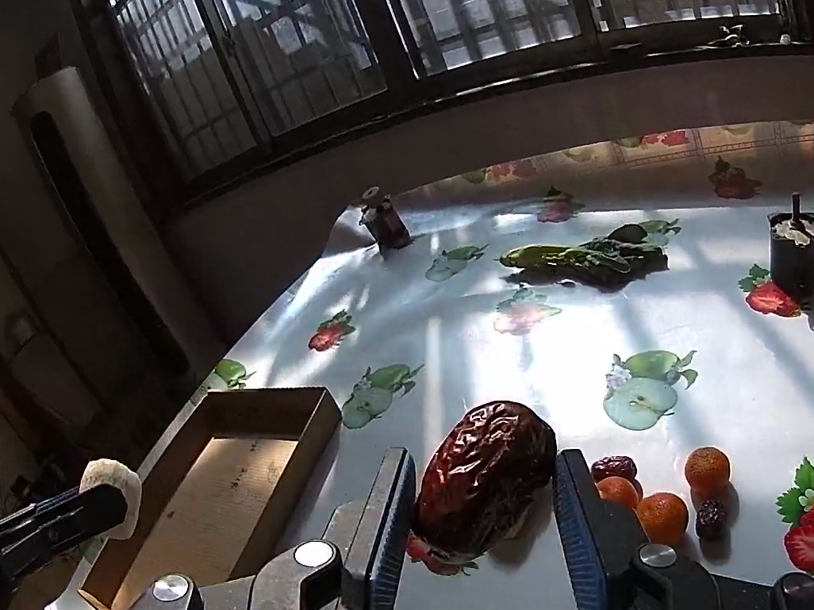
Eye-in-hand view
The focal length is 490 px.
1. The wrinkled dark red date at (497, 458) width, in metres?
~0.03 metres.
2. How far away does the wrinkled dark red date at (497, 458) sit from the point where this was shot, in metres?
~0.11 metres.
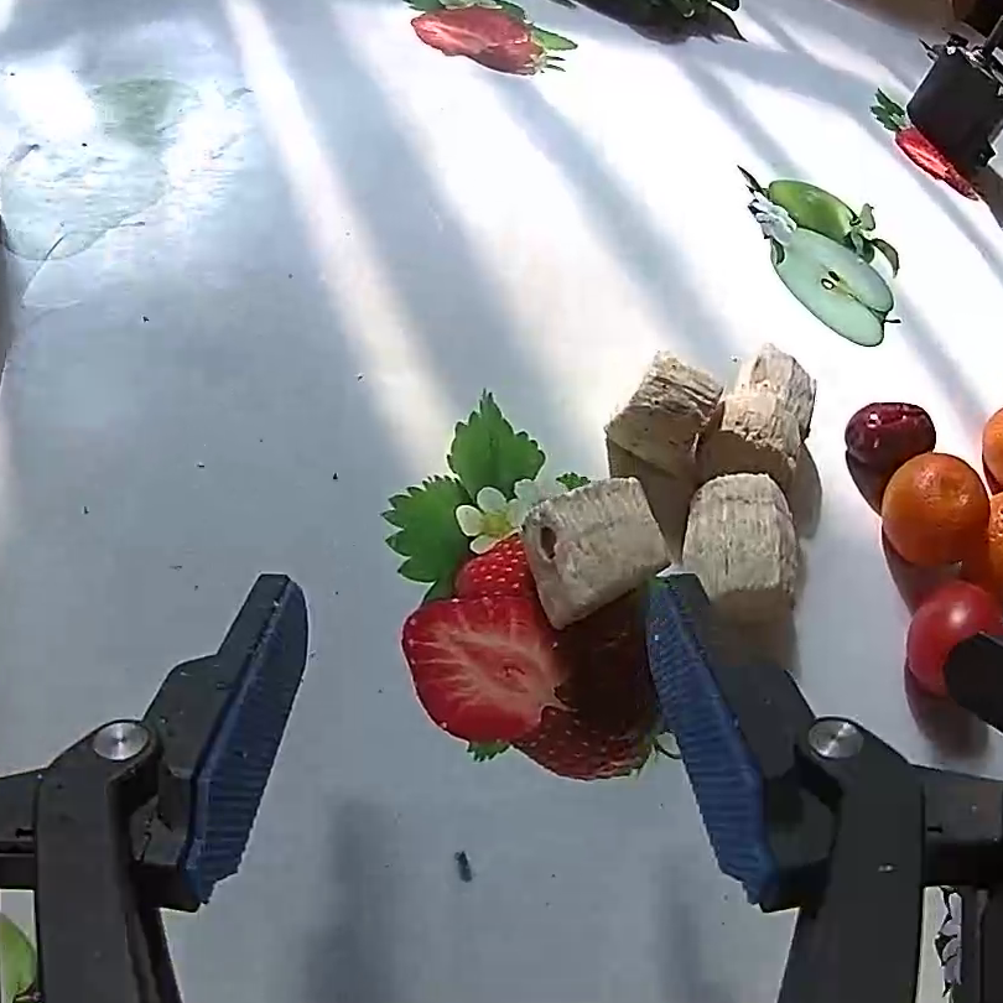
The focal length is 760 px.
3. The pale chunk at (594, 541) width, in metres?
~0.03 metres.
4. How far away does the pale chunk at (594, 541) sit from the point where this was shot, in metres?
~0.15 metres.
